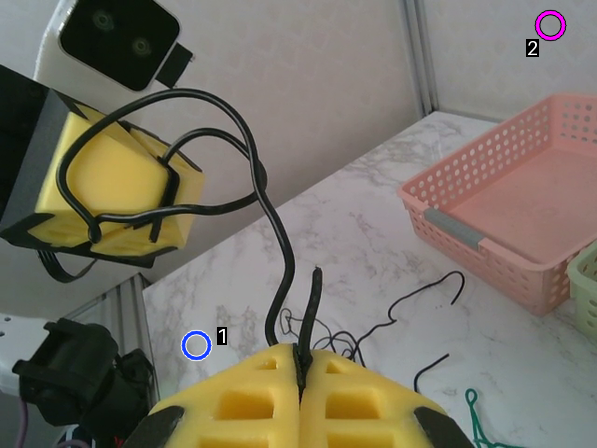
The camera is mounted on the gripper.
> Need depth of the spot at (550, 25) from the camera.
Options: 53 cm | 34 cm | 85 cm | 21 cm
53 cm
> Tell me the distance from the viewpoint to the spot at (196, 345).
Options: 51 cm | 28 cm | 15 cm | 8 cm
51 cm
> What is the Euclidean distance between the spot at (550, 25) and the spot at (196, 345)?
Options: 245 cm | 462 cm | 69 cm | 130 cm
69 cm
